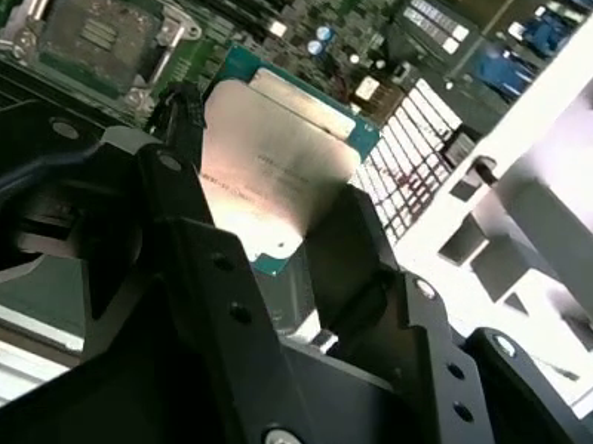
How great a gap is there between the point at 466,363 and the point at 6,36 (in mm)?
315

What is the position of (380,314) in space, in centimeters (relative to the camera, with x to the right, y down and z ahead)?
(1.7, 1.9, 12.5)

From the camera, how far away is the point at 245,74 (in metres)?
0.144

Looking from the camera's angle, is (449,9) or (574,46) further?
(449,9)

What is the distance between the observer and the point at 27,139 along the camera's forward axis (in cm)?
9.5

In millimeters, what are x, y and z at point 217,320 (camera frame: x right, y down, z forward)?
(-11, 13, 77)

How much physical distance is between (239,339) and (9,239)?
0.164ft

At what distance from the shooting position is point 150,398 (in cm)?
7.1

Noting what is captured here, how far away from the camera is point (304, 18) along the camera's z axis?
0.339 m

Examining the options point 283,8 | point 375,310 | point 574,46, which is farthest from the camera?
point 283,8

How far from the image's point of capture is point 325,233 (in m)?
0.161

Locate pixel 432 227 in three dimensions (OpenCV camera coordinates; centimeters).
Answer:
(5.3, 0.2, 24.0)

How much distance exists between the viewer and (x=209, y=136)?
5.88 inches

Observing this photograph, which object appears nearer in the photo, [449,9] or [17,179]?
[17,179]

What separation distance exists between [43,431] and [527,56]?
23.1cm

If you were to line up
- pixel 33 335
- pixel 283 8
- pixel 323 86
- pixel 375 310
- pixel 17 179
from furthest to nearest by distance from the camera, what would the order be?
1. pixel 323 86
2. pixel 283 8
3. pixel 33 335
4. pixel 375 310
5. pixel 17 179

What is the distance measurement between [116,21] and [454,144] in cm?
20.4

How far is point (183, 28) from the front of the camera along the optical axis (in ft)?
1.091

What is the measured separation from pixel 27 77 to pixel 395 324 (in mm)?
304

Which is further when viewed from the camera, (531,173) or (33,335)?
(531,173)

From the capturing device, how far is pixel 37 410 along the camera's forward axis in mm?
61

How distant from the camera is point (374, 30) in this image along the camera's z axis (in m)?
0.348
